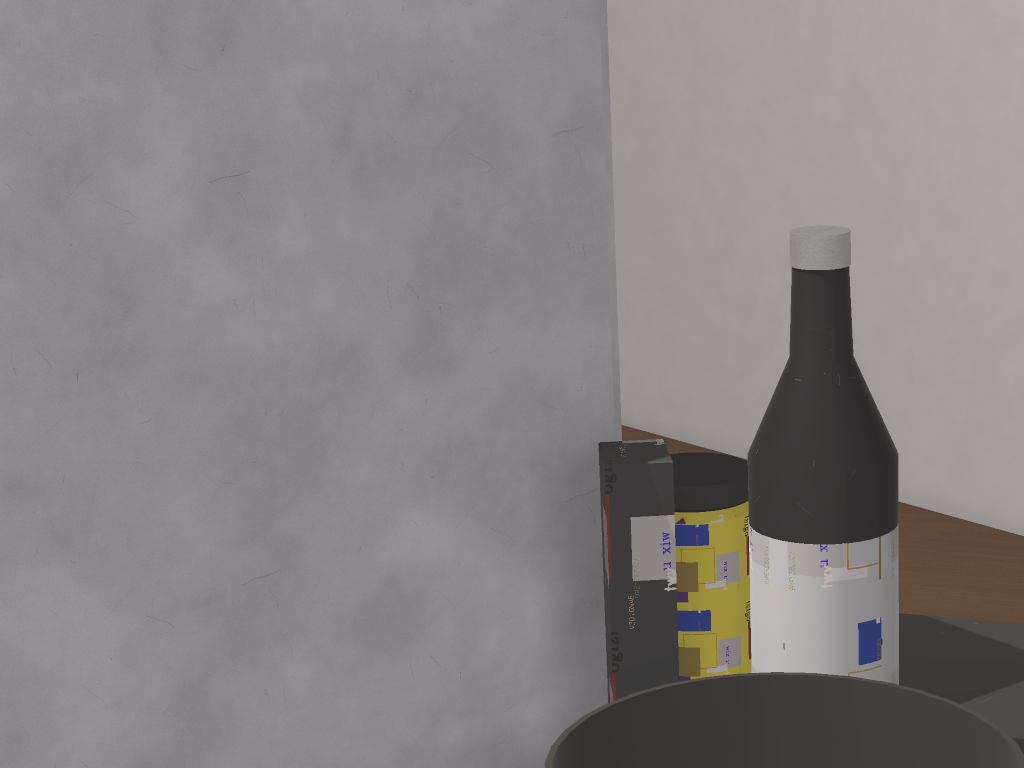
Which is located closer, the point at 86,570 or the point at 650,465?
the point at 86,570

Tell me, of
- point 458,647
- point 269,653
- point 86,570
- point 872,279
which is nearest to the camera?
point 86,570

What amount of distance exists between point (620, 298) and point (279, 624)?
3861mm

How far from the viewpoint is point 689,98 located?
14.905 feet

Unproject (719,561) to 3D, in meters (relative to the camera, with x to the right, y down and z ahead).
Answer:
(0.115, 0.099, 1.157)

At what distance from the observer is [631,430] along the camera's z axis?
4887mm

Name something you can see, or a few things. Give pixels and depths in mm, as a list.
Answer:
- box (638, 565): 1094 mm

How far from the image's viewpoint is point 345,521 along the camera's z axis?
104.1 centimetres

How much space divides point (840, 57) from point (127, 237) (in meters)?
3.37

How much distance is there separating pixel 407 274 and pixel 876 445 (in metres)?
0.25

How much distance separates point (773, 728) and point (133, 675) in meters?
0.30

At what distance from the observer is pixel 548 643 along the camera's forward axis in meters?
1.13

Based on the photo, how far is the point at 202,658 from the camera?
3.303ft

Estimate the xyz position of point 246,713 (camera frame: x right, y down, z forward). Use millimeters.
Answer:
(-131, 162, 1027)

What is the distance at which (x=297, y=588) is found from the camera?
1032 millimetres

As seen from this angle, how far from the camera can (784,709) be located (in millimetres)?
966

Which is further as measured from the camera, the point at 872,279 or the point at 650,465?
the point at 872,279

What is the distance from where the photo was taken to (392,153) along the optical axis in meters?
1.02
